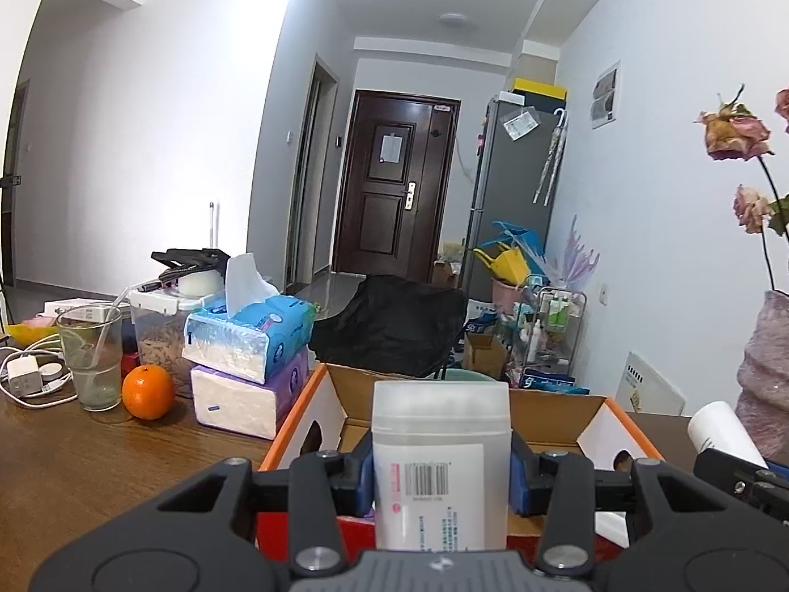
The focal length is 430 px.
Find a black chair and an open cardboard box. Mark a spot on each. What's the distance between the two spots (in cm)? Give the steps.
Black chair: pixel (389, 321), depth ≈ 172.2 cm
Open cardboard box: pixel (310, 406), depth ≈ 36.0 cm
Gap in the image plane ≈ 14.4 cm
Depth gap = 172.2 - 36.0 = 136.2 cm
Distance = sqrt(gap in the image plane^2 + depth gap^2) = sqrt(14.4^2 + 136.2^2) = 137.0 cm
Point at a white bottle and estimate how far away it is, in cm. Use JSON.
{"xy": [724, 432], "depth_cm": 17.2}
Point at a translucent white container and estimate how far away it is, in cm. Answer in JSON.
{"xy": [441, 452], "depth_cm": 11.4}
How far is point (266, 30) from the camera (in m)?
2.022
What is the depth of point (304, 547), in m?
0.062
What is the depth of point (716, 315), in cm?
99.8
